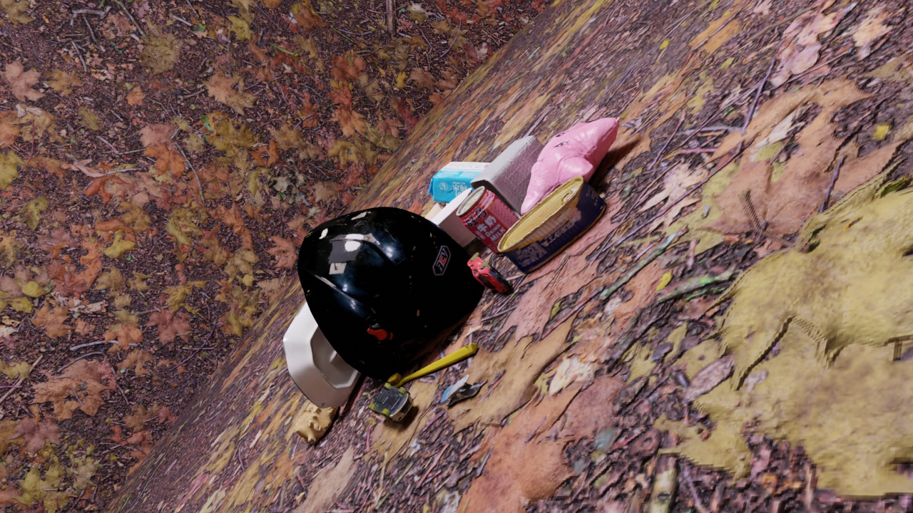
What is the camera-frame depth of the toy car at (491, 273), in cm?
90.8
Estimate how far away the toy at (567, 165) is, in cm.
95.0
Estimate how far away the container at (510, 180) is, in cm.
108.1
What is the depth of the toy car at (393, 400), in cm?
85.7
